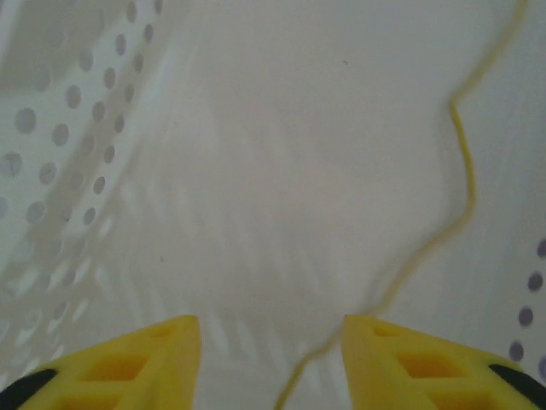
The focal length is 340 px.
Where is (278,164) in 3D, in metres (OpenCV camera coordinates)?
(0.005, -0.020, 0.165)

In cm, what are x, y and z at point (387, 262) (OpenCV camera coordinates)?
(5.6, 2.7, 15.8)

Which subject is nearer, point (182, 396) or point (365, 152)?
point (182, 396)

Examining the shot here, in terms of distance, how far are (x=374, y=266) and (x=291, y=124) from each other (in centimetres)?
8.0

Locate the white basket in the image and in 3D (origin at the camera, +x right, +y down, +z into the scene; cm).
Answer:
(77,128), at (-7.3, -3.0, 12.8)

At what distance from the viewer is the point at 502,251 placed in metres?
0.15

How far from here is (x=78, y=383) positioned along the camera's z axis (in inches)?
2.37

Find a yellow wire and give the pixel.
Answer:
[471, 196]

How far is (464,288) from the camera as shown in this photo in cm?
15.4

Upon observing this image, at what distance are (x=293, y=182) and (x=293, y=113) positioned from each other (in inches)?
1.35

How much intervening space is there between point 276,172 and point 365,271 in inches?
2.49

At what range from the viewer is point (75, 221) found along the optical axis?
0.14 metres

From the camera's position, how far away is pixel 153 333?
8.0 cm

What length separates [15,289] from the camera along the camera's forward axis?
0.400 ft

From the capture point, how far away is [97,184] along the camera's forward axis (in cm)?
15.0

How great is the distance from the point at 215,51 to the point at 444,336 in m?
0.18

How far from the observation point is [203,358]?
162mm

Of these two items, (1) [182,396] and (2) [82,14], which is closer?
(1) [182,396]

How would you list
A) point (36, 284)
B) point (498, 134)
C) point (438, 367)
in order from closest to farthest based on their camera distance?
1. point (438, 367)
2. point (36, 284)
3. point (498, 134)
